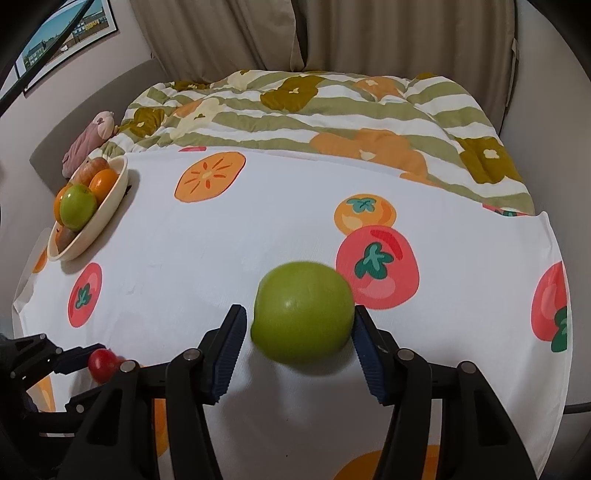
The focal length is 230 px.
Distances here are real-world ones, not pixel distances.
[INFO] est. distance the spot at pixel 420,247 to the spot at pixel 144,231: 25.5 centimetres
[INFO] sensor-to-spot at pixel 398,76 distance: 77.6 centimetres
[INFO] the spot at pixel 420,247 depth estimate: 14.7 centimetres
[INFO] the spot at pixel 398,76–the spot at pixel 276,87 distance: 60.8 centimetres
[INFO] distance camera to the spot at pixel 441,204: 16.3 centimetres
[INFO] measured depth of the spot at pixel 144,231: 20.0 centimetres
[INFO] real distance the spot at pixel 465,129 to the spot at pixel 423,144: 27.0 centimetres
